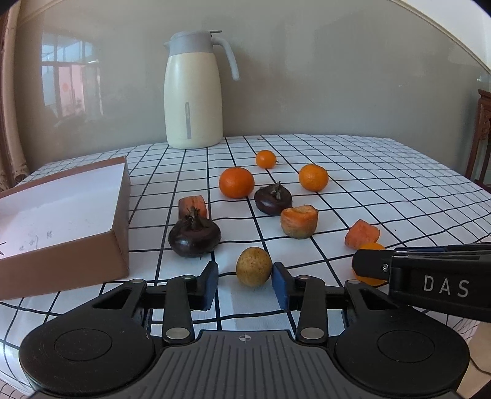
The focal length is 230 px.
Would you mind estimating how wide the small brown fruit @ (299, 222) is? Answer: It measures about 3.5 centimetres.
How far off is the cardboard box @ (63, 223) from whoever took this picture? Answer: Close to 22.4 centimetres.
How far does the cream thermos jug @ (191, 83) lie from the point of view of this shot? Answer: I'd estimate 40.7 centimetres.
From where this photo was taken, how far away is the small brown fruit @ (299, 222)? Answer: It's about 20.3 centimetres away.
